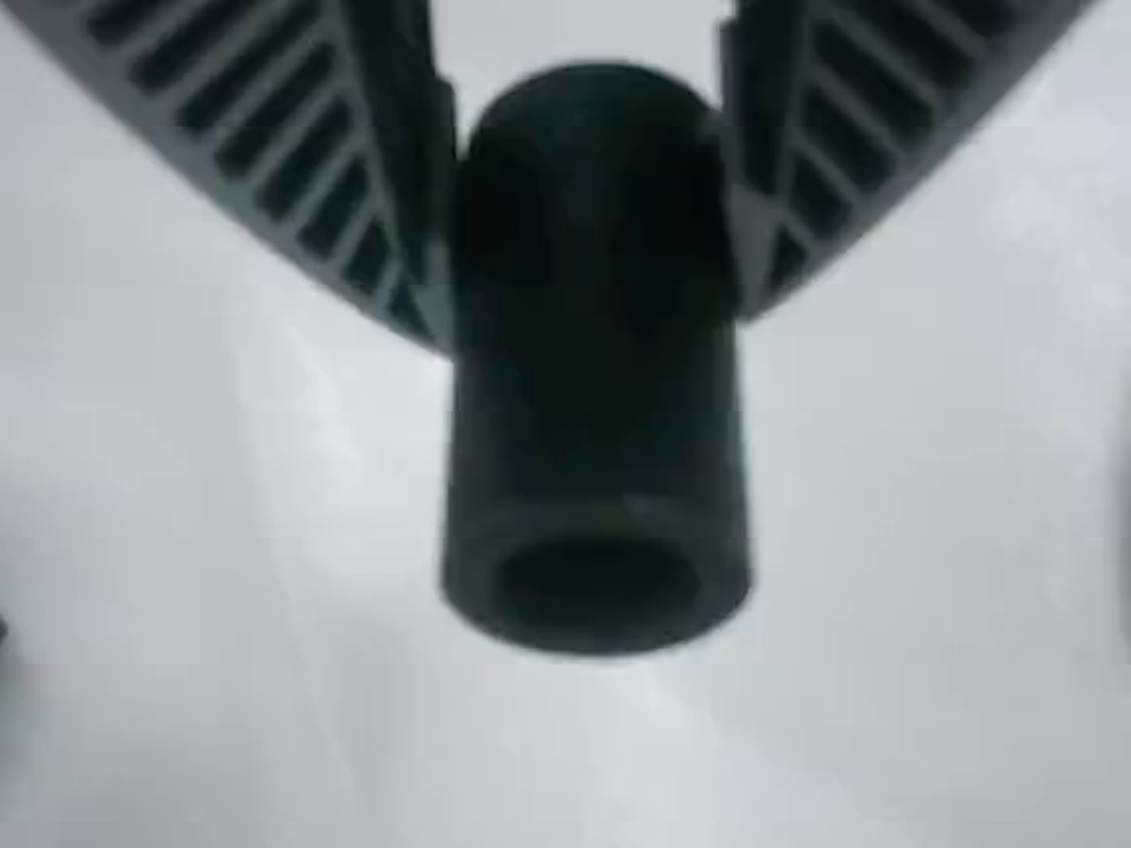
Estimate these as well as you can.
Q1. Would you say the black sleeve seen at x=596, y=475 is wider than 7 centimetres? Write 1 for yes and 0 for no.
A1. 0

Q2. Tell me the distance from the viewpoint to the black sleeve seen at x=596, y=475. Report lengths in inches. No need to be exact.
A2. Estimated at 4 inches.

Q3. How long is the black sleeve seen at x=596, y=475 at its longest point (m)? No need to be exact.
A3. Approximately 0.08 metres.

